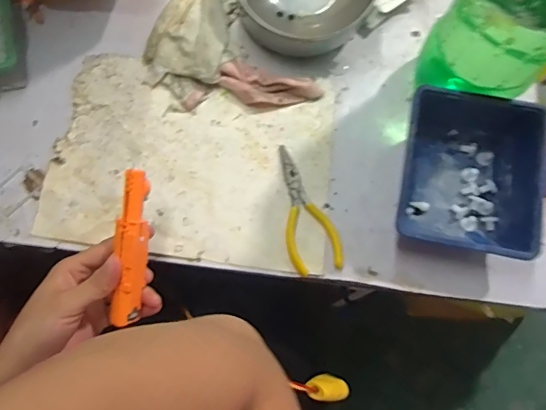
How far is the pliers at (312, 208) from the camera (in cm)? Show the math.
Edges: (280, 145), (306, 276)
Physical size across the line of sight ~ 13.0 cm
Size in the image = sqrt((306 - 280)**2 + (276 - 145)**2) = 134 px
Focal length ~ 470 px
Distance = focal length * physical size / size in the image = 470 * 13.0 / 134 = 45.6 cm
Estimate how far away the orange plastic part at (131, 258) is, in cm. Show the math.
Edges: (135, 168), (126, 325)
Physical size across the line of sight ~ 12.3 cm
Size in the image = sqrt((135 - 126)**2 + (325 - 168)**2) = 157 px
Distance = focal length * physical size / size in the image = 470 * 12.3 / 157 = 36.8 cm
